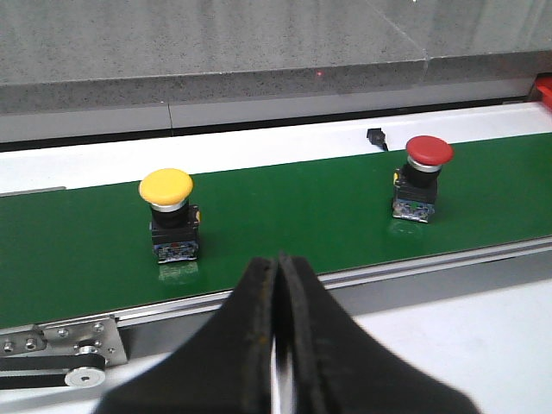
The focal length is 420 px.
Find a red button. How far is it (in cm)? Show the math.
Pixel: (428, 150)
Edges: (406, 150), (453, 150)
Span in the image = 453 - 406 = 47 px
True span: about 3.9 cm
Distance from the camera = focal length * true span / span in the image = 420 * 3.9 / 47 = 34.9 cm
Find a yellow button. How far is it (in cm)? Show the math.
Pixel: (167, 185)
Edges: (139, 186), (192, 186)
Span in the image = 192 - 139 = 53 px
True span: about 3.8 cm
Distance from the camera = focal length * true span / span in the image = 420 * 3.8 / 53 = 30.1 cm
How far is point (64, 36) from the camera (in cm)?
62.3
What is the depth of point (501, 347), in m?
0.376
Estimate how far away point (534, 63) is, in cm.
65.2
